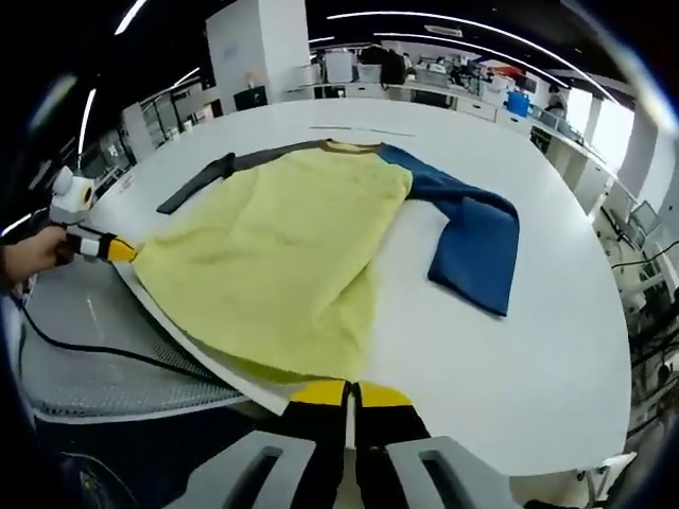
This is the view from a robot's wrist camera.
Query: What is the distance between the camera and the point at (183,247)? No need to be exact.
Result: 0.24 m
Query: The point at (239,355) and the point at (481,229): how much farther off is the second one? No need to be exact.
Result: 0.07 m
Query: Distance from the point at (260,162) to the point at (247,373)? No need to be exact.
Result: 0.39 m
Query: What's the depth to the point at (260,162)? No need to be exact.
Result: 0.38 m
Query: Give me the range from the camera to the point at (540,278). No need to be exact.
Result: 0.19 m
Query: Which is farther from the spot the photo was taken from, the point at (247,373) or the point at (281,232)?
Result: the point at (281,232)
Query: Straight-line distance, the point at (281,232) to the point at (540,278)? No need to be exact.
Result: 0.30 m
